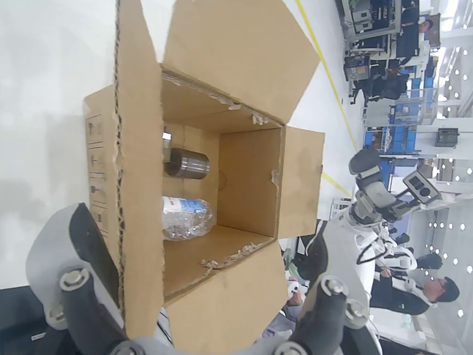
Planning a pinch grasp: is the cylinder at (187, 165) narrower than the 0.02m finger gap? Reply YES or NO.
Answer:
NO
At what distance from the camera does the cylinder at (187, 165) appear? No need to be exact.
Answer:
0.39m
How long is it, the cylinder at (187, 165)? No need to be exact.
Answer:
0.08m
